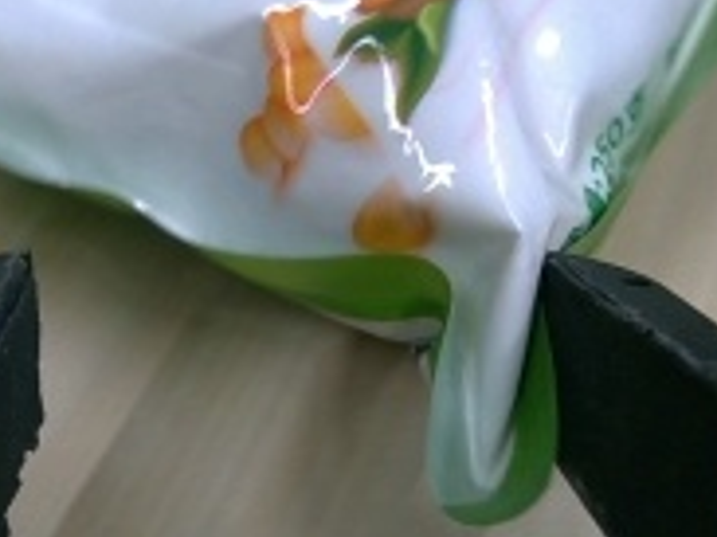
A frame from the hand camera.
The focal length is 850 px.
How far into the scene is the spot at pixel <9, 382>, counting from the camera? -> 0.081 m
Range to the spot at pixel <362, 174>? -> 0.093 m
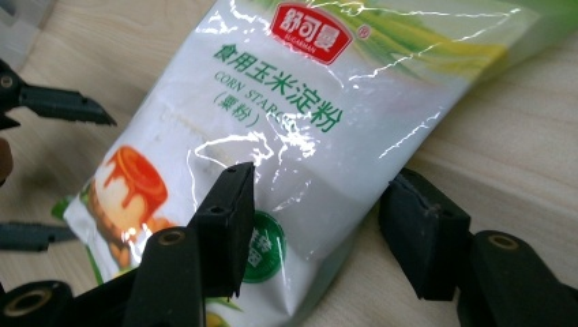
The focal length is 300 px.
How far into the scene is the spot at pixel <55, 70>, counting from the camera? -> 0.271 m
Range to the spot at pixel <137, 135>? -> 0.110 m
